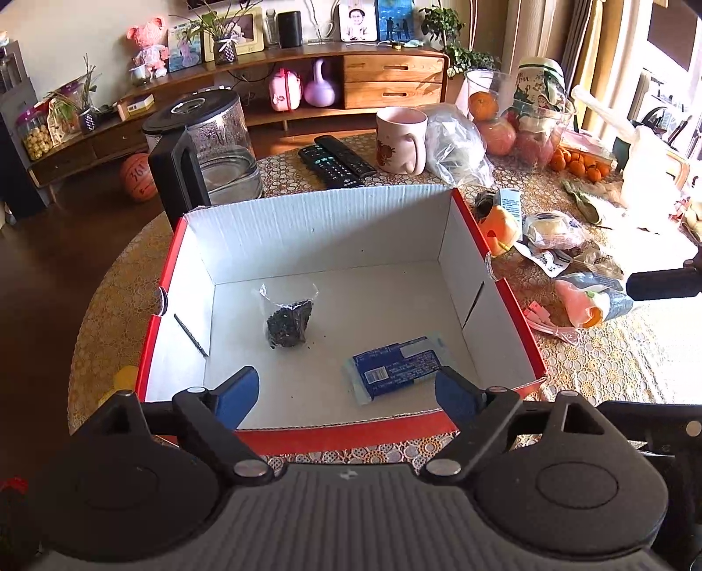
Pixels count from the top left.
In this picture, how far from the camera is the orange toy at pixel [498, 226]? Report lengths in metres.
0.337

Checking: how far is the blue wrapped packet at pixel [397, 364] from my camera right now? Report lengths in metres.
0.292

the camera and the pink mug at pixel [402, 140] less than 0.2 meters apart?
no

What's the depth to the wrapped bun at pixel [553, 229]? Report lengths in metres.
0.368

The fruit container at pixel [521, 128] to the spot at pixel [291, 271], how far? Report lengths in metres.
0.506

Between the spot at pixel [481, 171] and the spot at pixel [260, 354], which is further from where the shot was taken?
spot at pixel [481, 171]

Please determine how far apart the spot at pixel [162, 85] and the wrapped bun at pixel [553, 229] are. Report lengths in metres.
1.742

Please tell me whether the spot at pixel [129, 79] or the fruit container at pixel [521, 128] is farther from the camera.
spot at pixel [129, 79]

